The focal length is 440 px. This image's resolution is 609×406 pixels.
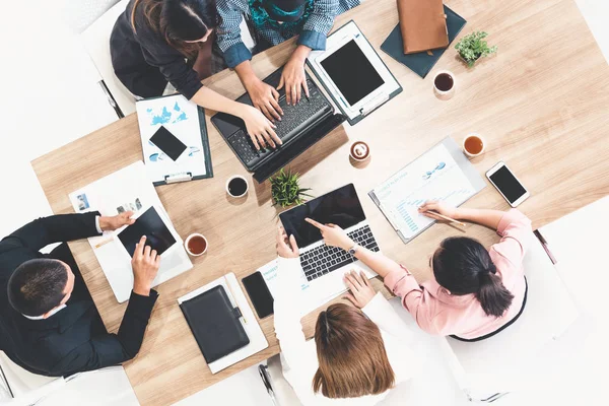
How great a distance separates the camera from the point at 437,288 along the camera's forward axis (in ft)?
5.08

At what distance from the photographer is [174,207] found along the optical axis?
5.37ft

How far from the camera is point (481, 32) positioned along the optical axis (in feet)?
5.35

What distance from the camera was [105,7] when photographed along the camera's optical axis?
6.44 feet

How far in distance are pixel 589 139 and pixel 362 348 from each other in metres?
1.18

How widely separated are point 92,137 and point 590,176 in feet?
6.11

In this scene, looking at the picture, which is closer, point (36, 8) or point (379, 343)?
point (379, 343)

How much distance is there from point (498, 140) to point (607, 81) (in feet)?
1.58

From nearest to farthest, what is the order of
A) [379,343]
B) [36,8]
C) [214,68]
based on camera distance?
1. [379,343]
2. [214,68]
3. [36,8]

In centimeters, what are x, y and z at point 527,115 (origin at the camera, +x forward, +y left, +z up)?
(169, -85, 33)

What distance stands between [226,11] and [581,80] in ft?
4.55

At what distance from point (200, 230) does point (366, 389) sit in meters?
0.79

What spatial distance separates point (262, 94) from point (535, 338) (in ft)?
4.24

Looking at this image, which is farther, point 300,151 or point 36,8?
point 36,8

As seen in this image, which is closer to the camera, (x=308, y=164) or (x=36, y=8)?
(x=308, y=164)

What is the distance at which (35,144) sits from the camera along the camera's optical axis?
8.27 feet

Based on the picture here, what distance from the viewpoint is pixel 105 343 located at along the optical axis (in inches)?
59.7

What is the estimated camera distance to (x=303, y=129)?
5.33ft

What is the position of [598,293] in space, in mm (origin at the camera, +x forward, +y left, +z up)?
(2303, -1530, -473)

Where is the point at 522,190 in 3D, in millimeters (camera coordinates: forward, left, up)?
(1638, -806, 47)

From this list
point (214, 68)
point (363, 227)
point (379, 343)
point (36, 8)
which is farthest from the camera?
point (36, 8)

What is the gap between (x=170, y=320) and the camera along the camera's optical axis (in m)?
1.58

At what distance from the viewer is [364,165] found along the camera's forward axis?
65.6 inches
